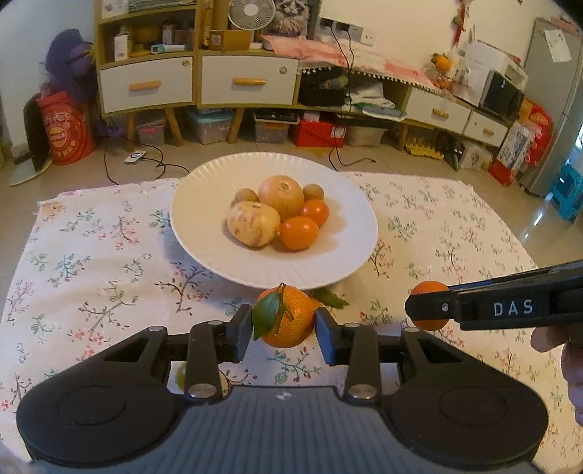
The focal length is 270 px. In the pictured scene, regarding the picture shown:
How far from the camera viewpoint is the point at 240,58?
0.789 m

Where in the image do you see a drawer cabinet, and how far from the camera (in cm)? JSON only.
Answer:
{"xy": [251, 84], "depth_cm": 87.0}

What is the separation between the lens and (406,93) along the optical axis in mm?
994

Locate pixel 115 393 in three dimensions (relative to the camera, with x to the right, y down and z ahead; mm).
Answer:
(-42, 36, 51)

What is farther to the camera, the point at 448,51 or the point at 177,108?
the point at 448,51

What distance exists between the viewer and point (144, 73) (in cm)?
72.4

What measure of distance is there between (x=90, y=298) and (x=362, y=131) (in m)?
1.255

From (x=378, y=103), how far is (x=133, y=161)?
1052mm

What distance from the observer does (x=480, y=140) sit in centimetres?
124.3

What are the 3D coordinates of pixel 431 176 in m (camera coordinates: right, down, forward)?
(0.741, -0.365, 1.175)

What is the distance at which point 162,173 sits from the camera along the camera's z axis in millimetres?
879

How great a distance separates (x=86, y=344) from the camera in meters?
0.175

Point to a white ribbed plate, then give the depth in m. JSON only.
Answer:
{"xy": [198, 222], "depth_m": 0.252}

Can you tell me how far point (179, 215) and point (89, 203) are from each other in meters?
0.169

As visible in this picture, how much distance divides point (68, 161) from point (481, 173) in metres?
2.345

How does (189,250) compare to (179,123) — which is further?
(179,123)

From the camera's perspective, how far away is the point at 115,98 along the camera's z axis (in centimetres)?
75.1

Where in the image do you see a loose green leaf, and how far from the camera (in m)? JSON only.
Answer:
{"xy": [333, 298], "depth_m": 0.247}

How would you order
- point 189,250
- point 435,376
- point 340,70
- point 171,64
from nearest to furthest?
point 435,376 → point 189,250 → point 171,64 → point 340,70

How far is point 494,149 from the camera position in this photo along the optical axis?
1333 mm
